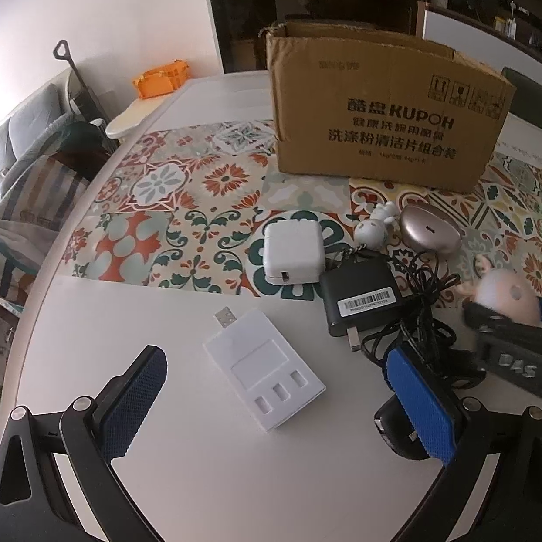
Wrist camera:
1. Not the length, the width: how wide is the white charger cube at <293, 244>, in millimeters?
44 mm
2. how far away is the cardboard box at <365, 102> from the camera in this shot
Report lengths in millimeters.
188 mm
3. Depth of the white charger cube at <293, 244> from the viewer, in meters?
0.194 m
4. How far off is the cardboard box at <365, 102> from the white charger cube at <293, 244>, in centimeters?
14.2 cm
